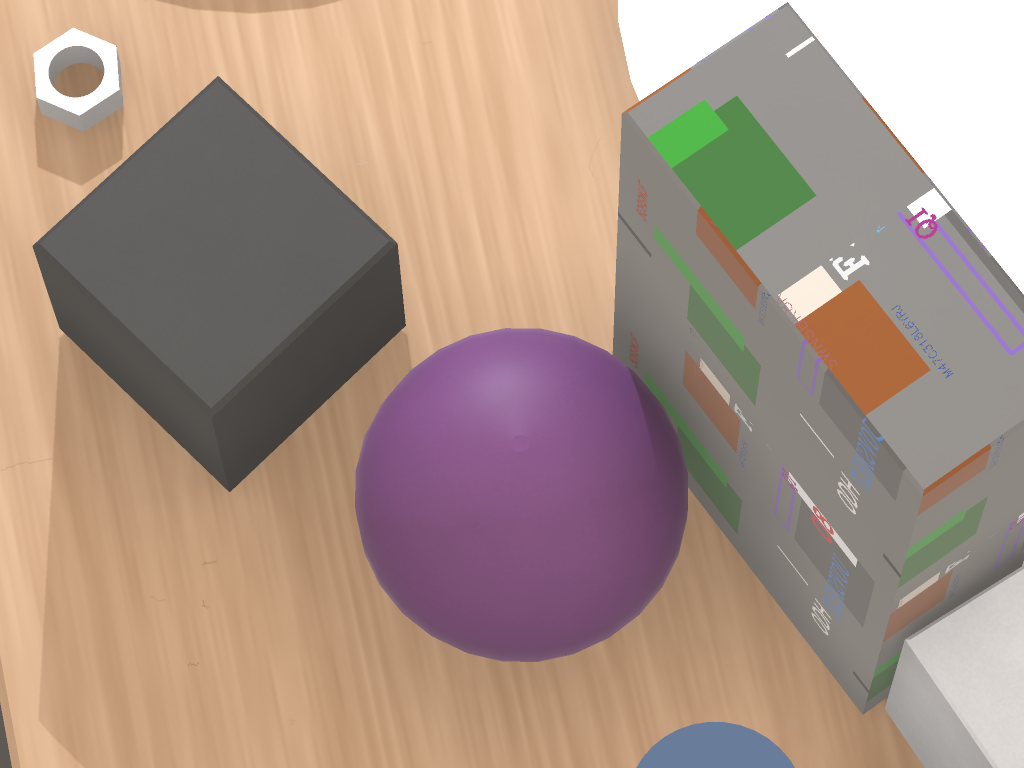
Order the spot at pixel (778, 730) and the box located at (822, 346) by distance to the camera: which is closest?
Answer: the box located at (822, 346)
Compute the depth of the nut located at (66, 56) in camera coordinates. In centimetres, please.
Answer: 99.2 centimetres
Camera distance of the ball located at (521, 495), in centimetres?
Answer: 88.8 centimetres
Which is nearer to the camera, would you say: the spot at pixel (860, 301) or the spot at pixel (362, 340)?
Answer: the spot at pixel (860, 301)
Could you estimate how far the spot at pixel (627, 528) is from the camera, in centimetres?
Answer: 89.7 centimetres
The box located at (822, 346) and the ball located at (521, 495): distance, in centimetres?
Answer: 11.0 centimetres
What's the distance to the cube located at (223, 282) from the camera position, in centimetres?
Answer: 92.0 centimetres
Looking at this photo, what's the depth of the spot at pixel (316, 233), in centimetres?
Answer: 92.4 centimetres
